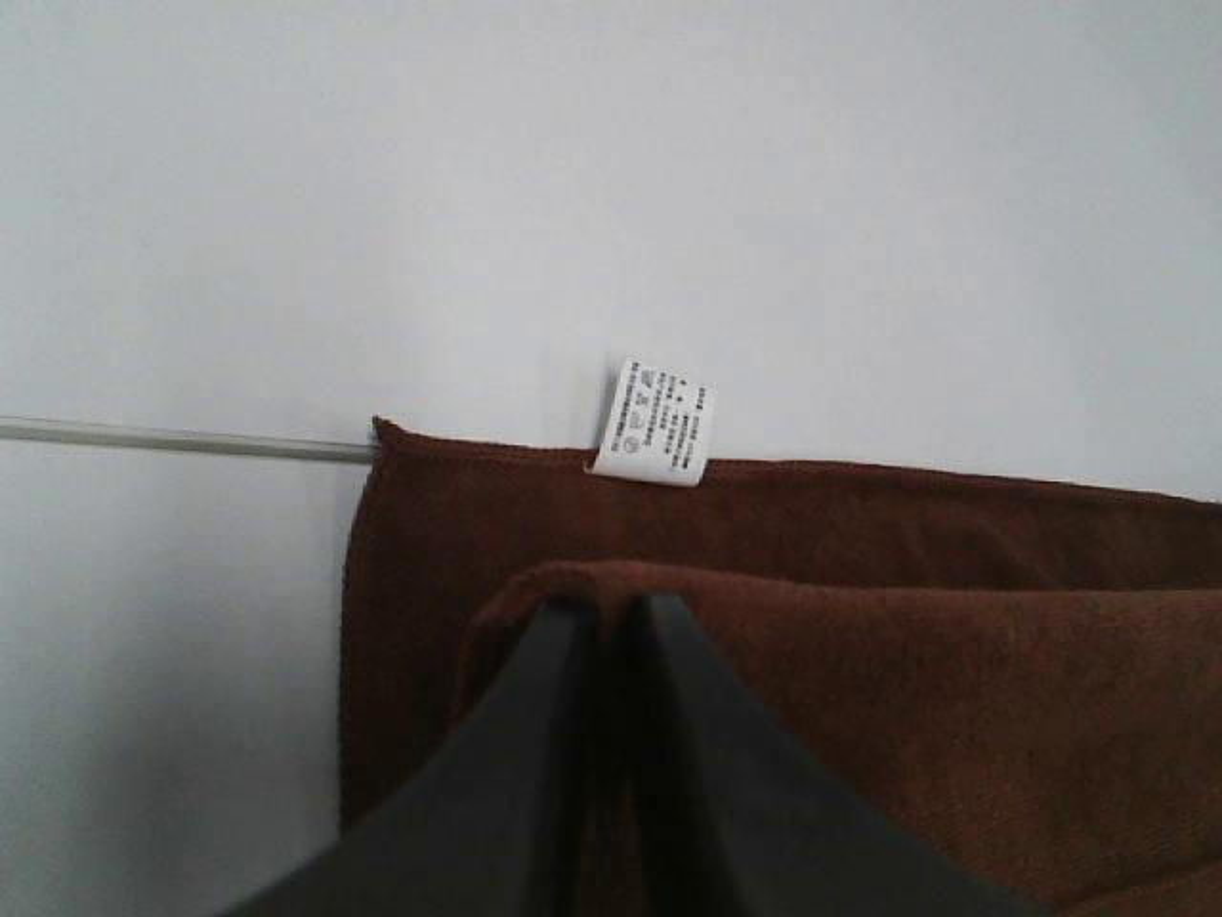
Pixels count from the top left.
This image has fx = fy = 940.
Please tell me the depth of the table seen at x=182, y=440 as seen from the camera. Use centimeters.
18.6

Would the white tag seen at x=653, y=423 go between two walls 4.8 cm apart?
Yes.

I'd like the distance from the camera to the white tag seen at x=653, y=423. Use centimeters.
22.5

